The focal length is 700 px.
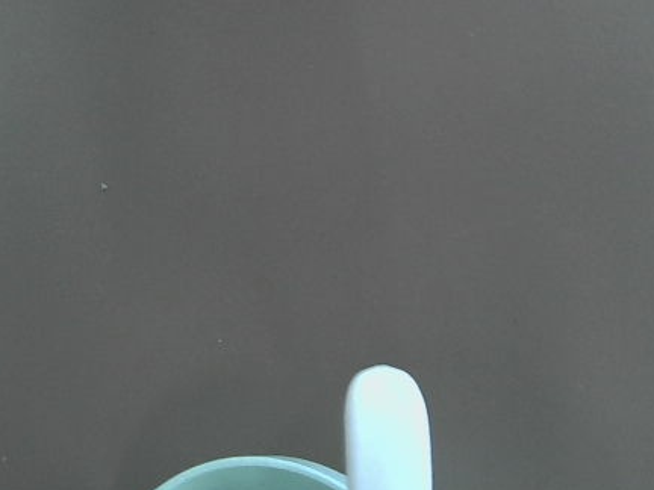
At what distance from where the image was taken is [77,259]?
0.346 m

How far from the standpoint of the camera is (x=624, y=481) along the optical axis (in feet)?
0.890

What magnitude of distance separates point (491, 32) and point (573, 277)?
108 millimetres

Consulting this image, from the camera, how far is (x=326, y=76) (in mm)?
314

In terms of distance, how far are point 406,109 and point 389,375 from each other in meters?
0.183

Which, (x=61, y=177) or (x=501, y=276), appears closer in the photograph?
(x=501, y=276)

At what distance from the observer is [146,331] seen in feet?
1.094

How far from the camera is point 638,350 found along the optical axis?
0.272 metres

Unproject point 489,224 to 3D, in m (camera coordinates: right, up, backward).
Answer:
(0.068, 0.009, -0.290)

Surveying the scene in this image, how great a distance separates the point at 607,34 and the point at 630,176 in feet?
0.193

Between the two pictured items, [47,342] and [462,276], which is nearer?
[462,276]

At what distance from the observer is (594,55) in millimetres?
282

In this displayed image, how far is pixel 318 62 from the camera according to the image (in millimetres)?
315

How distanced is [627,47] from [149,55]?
0.713 feet

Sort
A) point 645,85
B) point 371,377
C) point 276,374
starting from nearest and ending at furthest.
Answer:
point 371,377
point 645,85
point 276,374

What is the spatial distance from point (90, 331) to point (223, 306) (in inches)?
2.83

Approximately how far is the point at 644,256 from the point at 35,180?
0.943 feet

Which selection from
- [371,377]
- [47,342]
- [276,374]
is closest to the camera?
[371,377]

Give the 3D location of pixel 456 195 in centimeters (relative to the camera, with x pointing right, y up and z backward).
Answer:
(5.5, 2.1, -29.5)

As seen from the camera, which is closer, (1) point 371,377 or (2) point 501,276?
(1) point 371,377

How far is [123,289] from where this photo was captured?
338 mm

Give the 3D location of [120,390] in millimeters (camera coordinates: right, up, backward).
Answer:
(-99, -70, -336)

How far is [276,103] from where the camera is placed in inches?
12.60
